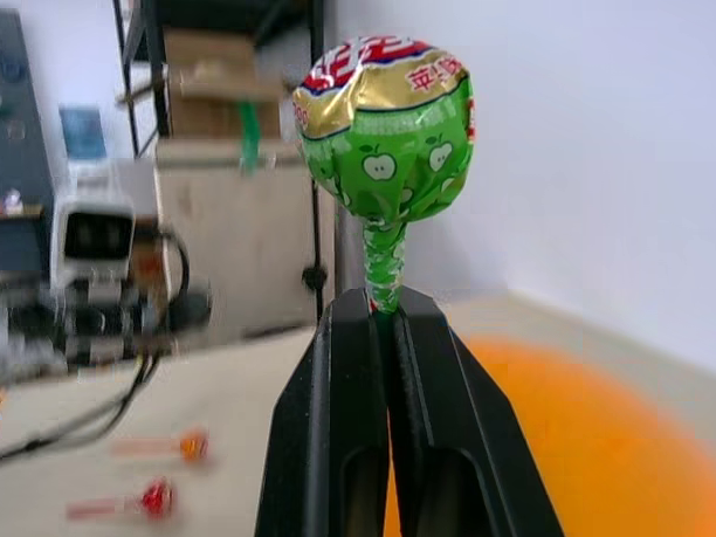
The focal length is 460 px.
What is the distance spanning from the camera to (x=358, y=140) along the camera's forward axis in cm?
6.9

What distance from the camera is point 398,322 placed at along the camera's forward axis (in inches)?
3.10

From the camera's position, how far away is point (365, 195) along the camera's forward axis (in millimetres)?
73

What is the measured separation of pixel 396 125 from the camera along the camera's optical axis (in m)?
0.068

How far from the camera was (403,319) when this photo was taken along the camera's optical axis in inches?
3.15

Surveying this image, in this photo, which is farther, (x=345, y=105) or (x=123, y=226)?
(x=123, y=226)

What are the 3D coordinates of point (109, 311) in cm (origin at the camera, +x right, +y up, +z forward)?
(-14.1, -2.5, 25.8)

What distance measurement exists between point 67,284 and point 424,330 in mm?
248

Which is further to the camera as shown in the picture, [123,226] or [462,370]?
[123,226]

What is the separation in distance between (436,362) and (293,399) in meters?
0.022

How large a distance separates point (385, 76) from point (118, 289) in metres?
0.247

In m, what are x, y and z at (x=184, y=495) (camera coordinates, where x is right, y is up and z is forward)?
(-0.142, -0.185, 0.369)

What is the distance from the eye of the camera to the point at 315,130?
7.3cm

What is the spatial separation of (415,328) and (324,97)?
0.132 feet

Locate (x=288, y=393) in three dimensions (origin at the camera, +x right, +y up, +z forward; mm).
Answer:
(-10, -18, 66)

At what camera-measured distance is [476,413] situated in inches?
2.46

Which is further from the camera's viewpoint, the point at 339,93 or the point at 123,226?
the point at 123,226

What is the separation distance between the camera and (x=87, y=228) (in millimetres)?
258

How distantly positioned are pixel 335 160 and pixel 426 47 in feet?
0.082

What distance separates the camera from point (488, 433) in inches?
2.38
